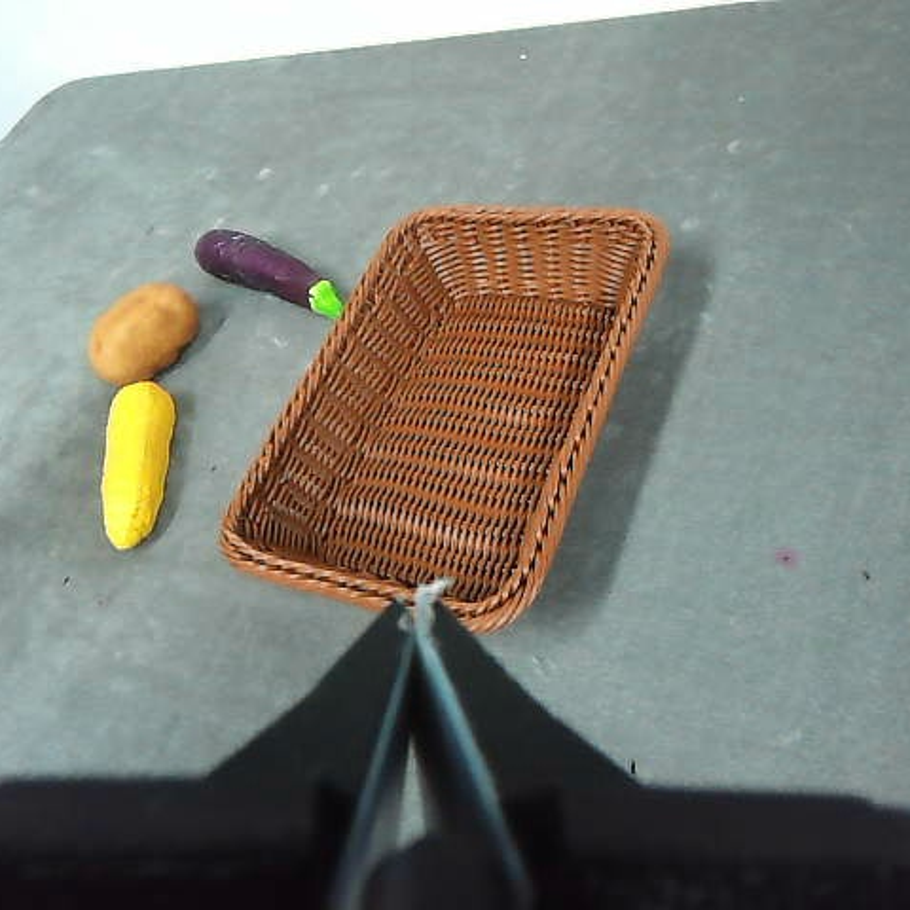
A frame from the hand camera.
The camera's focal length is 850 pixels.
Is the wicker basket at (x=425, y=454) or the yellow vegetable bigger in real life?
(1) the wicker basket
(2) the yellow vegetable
1
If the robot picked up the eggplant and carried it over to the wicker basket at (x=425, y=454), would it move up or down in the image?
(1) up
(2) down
2
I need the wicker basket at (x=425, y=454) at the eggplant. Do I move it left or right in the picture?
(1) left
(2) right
1
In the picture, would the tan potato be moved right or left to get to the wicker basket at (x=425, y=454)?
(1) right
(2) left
1
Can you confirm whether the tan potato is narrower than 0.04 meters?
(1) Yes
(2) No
2
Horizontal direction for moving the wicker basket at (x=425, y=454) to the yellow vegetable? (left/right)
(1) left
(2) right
1
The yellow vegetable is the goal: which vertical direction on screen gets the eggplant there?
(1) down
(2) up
1
